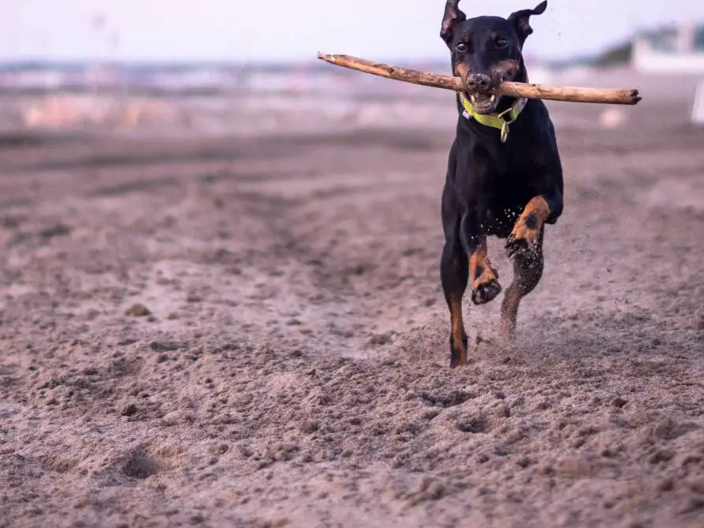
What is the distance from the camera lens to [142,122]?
30577 mm

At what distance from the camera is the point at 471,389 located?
495 centimetres

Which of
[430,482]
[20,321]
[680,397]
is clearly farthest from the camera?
[20,321]

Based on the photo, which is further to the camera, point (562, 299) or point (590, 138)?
point (590, 138)

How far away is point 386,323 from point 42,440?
2.72m

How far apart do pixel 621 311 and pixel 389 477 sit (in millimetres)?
3016

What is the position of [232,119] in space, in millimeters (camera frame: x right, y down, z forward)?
(-3869, -4681, 33899)

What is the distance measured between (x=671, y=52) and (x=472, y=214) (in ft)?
213

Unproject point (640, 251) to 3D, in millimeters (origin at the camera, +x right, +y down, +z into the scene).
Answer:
(2303, -98, 8519)

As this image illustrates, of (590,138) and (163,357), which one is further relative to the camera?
(590,138)

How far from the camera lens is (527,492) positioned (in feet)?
12.1

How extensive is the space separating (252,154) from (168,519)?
17.1 metres

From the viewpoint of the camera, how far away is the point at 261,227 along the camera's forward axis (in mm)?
11257

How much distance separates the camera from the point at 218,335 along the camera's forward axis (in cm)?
647

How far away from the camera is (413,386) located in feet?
16.8

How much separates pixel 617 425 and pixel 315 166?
554 inches

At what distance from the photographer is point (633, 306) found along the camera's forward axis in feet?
21.9

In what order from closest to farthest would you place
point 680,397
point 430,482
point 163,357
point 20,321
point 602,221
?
point 430,482, point 680,397, point 163,357, point 20,321, point 602,221

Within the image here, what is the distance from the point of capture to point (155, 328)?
22.3 feet

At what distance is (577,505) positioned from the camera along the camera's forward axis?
3503 millimetres

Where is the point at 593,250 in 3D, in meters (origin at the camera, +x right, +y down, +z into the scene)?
(1.88, -0.11, 8.29)

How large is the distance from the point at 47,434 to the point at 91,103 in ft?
109

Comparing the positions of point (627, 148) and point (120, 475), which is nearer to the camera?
point (120, 475)
